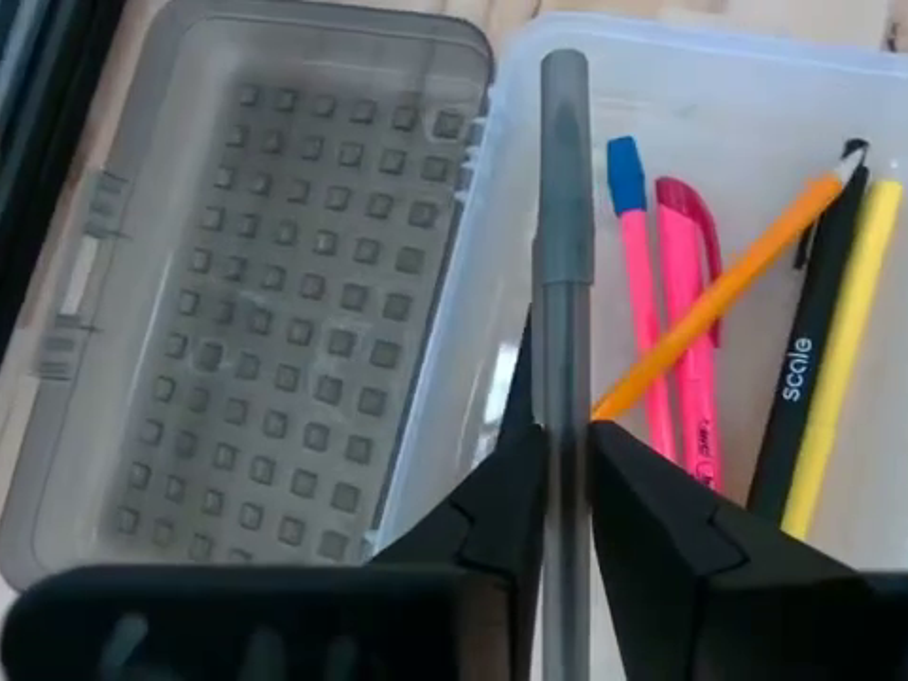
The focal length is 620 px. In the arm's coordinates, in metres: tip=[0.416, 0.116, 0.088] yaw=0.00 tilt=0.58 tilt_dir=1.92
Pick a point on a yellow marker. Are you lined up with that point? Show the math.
Yellow marker: pixel (859, 284)
Spot straight below the gripper: (606, 459)
Gap right in the image ~ 0.075 m
Gap up in the image ~ 0.049 m
Image right, in the arm's axes = (cos(yaw), sin(yaw)) = (cos(0.00), sin(0.00)) = (1.000, 0.000)
Image up, in the arm's axes = (-sin(yaw), cos(yaw)) = (0.000, 1.000)
Move = gap right * image right + gap up * image up = 0.075 * (1.000, 0.000) + 0.049 * (0.000, 1.000) = (0.075, 0.049) m
New position = tip + move = (0.416, 0.116) + (0.075, 0.049) = (0.491, 0.165) m
Length of the move = sqrt(0.075**2 + 0.049**2) = 0.090 m
Lined up (within 0.02 m)? 0.090 >= 0.02, so no
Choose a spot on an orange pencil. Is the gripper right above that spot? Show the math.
Orange pencil: pixel (797, 218)
Spot straight below the gripper: (606, 459)
Gap right in the image ~ 0.057 m
Gap up in the image ~ 0.066 m
Image right, in the arm's axes = (cos(yaw), sin(yaw)) = (cos(0.00), sin(0.00)) = (1.000, 0.000)
Image up, in the arm's axes = (-sin(yaw), cos(yaw)) = (0.000, 1.000)
Move = gap right * image right + gap up * image up = 0.057 * (1.000, 0.000) + 0.066 * (0.000, 1.000) = (0.057, 0.066) m
New position = tip + move = (0.416, 0.116) + (0.057, 0.066) = (0.473, 0.182) m
Length of the move = sqrt(0.057**2 + 0.066**2) = 0.087 m
Lined up (within 0.02 m)? 0.087 >= 0.02, so no
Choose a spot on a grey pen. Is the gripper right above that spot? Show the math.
Grey pen: pixel (566, 159)
Spot straight below the gripper: (606, 459)
Gap right in the image ~ 0.002 m
Gap up in the image ~ 0.049 m
Image right, in the arm's axes = (cos(yaw), sin(yaw)) = (cos(0.00), sin(0.00)) = (1.000, 0.000)
Image up, in the arm's axes = (-sin(yaw), cos(yaw)) = (0.000, 1.000)
Move = gap right * image right + gap up * image up = 0.002 * (1.000, 0.000) + 0.049 * (0.000, 1.000) = (0.002, 0.049) m
New position = tip + move = (0.416, 0.116) + (0.002, 0.049) = (0.418, 0.165) m
Length of the move = sqrt(0.002**2 + 0.049**2) = 0.049 m
Lined up (within 0.02 m)? 0.049 >= 0.02, so no
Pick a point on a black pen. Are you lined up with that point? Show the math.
Black pen: pixel (838, 220)
Spot straight below the gripper: (606, 459)
Gap right in the image ~ 0.070 m
Gap up in the image ~ 0.068 m
Image right, in the arm's axes = (cos(yaw), sin(yaw)) = (cos(0.00), sin(0.00)) = (1.000, 0.000)
Image up, in the arm's axes = (-sin(yaw), cos(yaw)) = (0.000, 1.000)
Move = gap right * image right + gap up * image up = 0.070 * (1.000, 0.000) + 0.068 * (0.000, 1.000) = (0.070, 0.068) m
New position = tip + move = (0.416, 0.116) + (0.070, 0.068) = (0.486, 0.184) m
Length of the move = sqrt(0.070**2 + 0.068**2) = 0.098 m
Lined up (within 0.02 m)? 0.098 >= 0.02, so no
